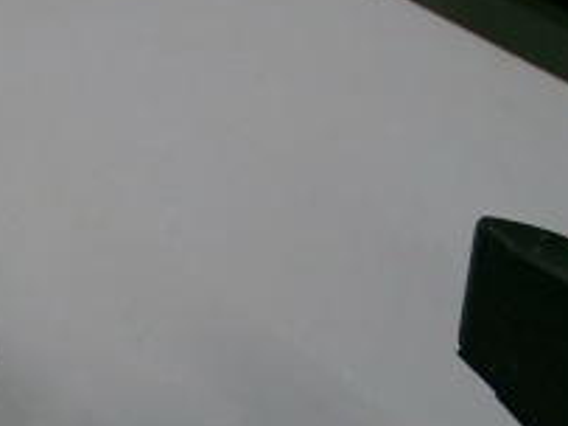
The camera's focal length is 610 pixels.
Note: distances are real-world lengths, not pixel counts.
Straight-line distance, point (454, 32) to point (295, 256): 26.9 centimetres.
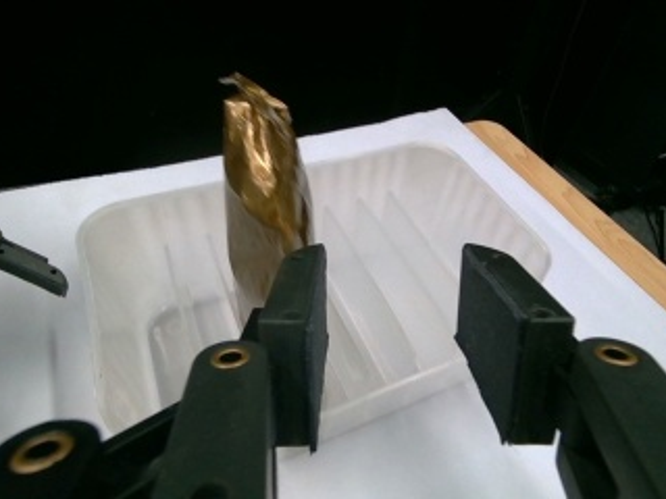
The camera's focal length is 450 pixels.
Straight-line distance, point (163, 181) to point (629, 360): 40.5 centimetres.
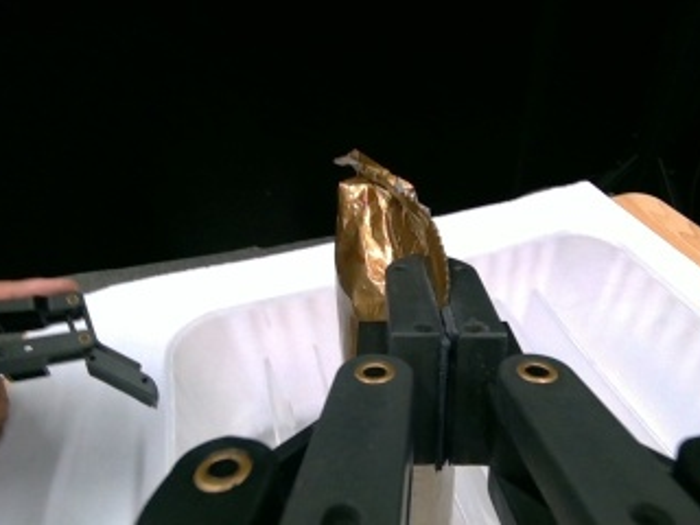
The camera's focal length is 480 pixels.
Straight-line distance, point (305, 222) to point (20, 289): 109.1 centimetres.
